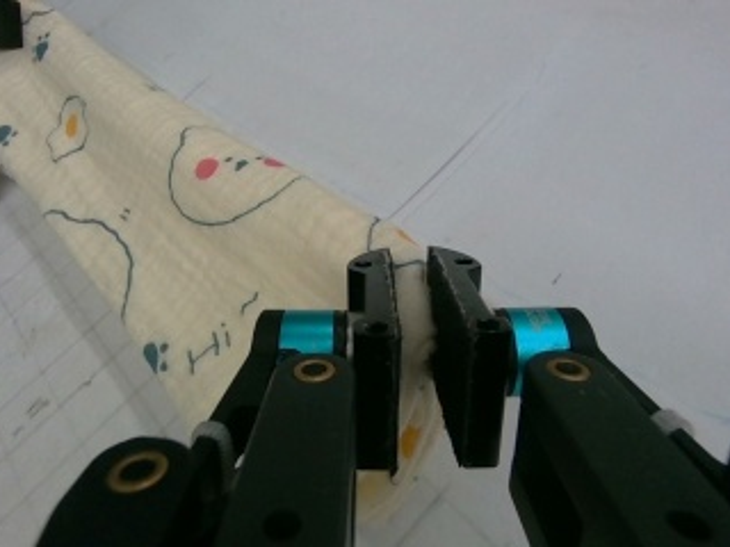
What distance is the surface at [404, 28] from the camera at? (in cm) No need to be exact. 24 cm.
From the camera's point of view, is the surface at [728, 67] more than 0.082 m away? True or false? True.
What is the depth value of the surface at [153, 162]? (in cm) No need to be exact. 17 cm.
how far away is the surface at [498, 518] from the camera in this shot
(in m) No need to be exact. 0.13 m.
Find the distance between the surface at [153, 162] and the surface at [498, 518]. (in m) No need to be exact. 0.15 m.
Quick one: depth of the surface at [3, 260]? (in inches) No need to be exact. 9 in.
